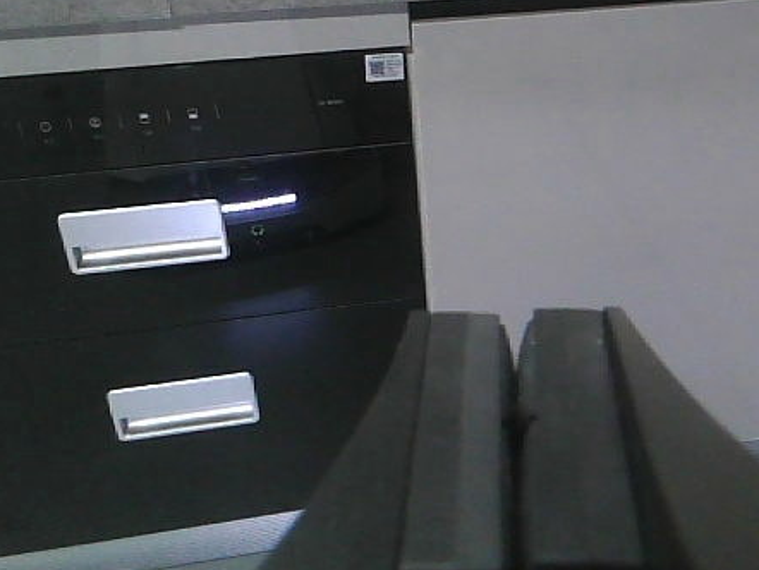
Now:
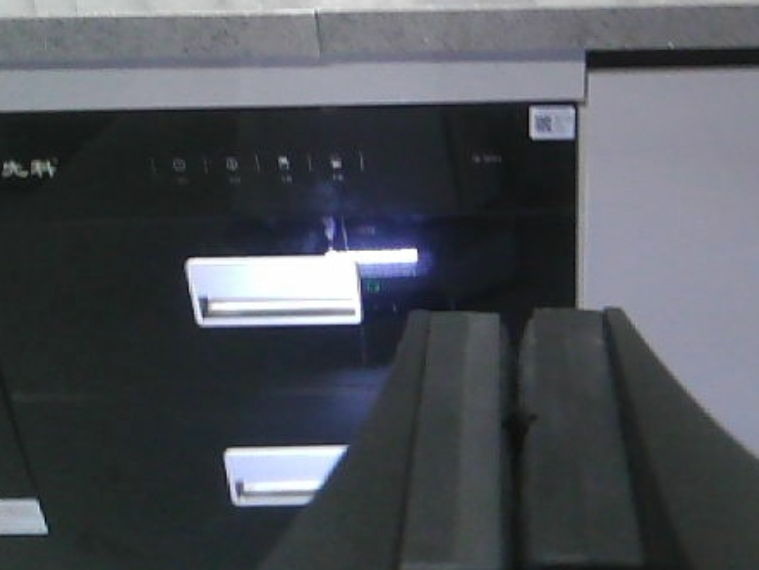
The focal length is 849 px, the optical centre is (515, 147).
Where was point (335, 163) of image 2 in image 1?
[192, 115]
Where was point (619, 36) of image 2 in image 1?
out of view
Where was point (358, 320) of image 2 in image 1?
[224, 255]
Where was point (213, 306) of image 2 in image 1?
[87, 256]
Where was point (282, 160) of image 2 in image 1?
[143, 115]
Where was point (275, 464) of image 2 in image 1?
[158, 399]
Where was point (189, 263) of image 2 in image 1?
[61, 218]
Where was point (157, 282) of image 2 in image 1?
[30, 238]
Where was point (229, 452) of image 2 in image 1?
[112, 393]
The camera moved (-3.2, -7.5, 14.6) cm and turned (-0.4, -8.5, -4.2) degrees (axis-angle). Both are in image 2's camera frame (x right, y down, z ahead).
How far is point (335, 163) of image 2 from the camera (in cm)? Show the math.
Match in image 1: (192, 115)
Lens distortion: small
With the camera's turn undone = (192, 115) rotated by (0.4, 8.5, 4.2) degrees = (332, 92)
Shift in y = 92 - 163 = -71 px
Pixels from centre = 92 - 147 = -55 px
Depth = (focal length · move down - pixels from centre · move ahead) / shift = (849 · (-7.5) - (-55) · 14.6) / (-71) = (-6367.5 - (-803)) / (-71) = -5564.5 / (-71) = 78.4 cm
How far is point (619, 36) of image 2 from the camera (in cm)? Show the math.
Match in image 1: out of view, so can't triangulate
Depth ≈ 72.6 cm
